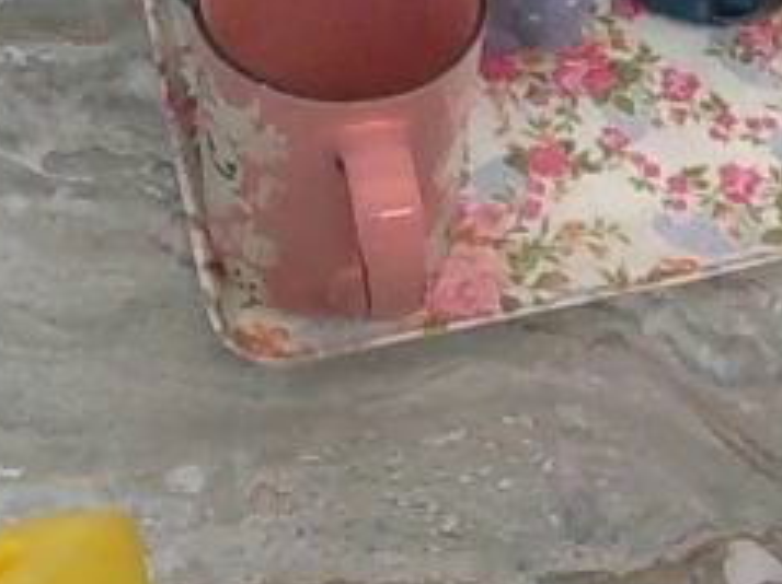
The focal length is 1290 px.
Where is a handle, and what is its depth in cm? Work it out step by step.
Location: (379, 165)
Edge pixels: (371, 124), (405, 314)
Span in the image = sqrt((405 - 371)^2 + (314 - 124)^2) = 193 px
Real span ≈ 5.3 cm
Depth = focal length * real span / span in the image = 1290 * 5.3 / 193 = 35.4 cm
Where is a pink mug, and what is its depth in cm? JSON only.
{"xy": [343, 8], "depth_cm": 42.4}
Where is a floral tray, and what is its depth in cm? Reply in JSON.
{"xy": [648, 155], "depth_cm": 51.2}
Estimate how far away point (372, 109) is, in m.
0.355
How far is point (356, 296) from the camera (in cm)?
42.3
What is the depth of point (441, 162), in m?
0.397
